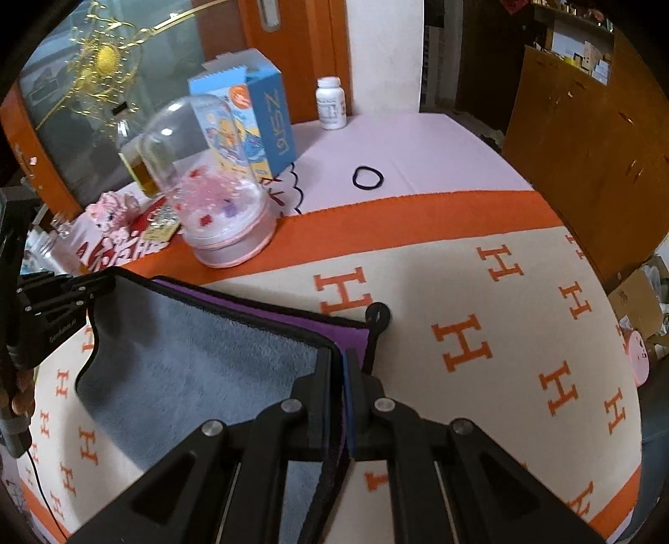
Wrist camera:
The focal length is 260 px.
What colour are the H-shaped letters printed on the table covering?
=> The H-shaped letters are orange.
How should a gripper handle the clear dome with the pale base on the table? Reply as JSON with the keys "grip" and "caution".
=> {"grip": "hold it gently around the base", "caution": "keep it upright and avoid squeezing the clear cover"}
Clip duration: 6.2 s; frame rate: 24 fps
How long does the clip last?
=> The clip lasts 6.2 s.
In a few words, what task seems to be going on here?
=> Folding or handling a cloth
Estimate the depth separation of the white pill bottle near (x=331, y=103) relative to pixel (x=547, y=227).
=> 10.6cm
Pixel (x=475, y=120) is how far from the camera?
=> 204.8cm
